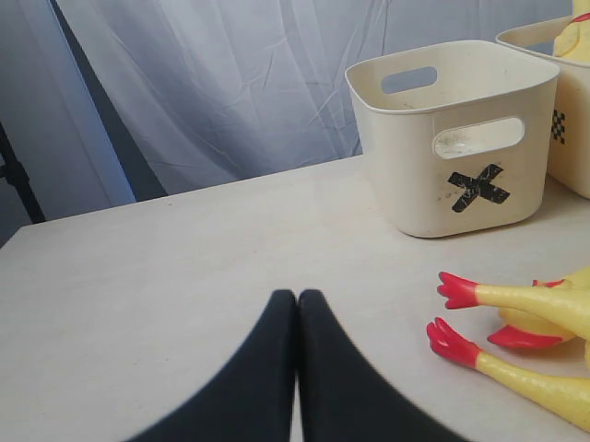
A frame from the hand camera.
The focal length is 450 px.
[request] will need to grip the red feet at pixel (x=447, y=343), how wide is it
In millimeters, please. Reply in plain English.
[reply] The red feet at pixel (x=447, y=343) measures 20 millimetres across.
